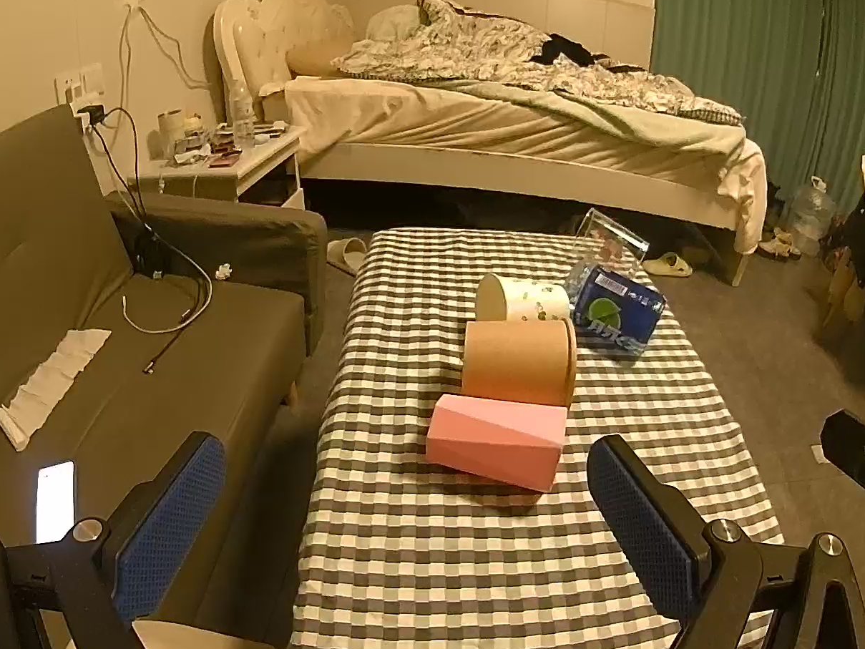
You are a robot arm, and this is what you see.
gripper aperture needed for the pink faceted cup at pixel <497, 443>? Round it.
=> About 6 centimeters.
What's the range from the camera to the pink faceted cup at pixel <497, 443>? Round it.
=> About 29 centimeters.
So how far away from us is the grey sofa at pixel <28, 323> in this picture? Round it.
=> About 63 centimeters.
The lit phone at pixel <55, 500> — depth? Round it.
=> About 44 centimeters.
